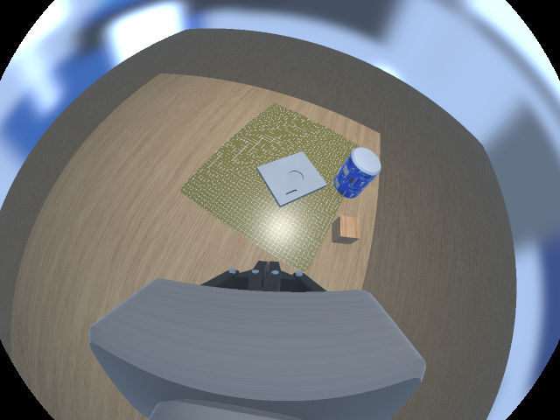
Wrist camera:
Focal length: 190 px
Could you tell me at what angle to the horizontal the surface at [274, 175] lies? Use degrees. 0
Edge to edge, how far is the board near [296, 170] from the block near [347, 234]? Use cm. 8.3
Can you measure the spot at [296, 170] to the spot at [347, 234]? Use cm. 19.2
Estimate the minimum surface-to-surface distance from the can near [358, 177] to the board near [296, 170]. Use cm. 2.0
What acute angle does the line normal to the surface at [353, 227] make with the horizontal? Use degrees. 90
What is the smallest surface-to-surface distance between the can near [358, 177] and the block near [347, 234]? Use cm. 6.9
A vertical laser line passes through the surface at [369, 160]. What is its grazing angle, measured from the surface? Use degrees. 90
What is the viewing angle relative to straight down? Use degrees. 26
